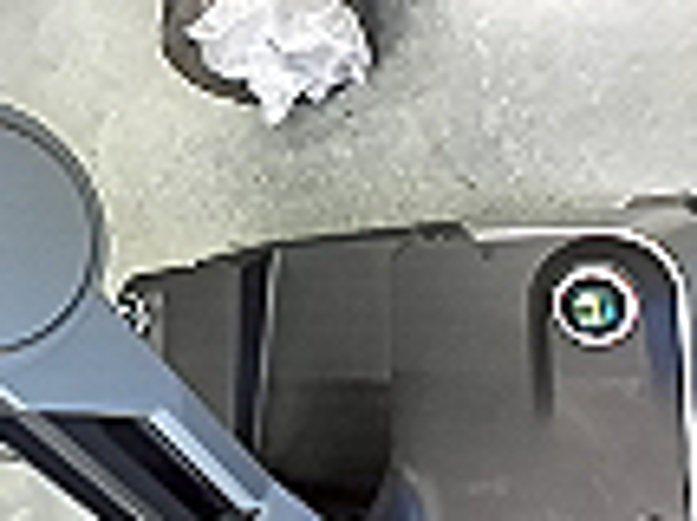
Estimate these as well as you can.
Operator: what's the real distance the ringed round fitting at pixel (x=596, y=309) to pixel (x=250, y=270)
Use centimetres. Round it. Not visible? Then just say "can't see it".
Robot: approximately 37 cm
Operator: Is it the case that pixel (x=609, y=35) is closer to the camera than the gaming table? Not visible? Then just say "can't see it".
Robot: can't see it
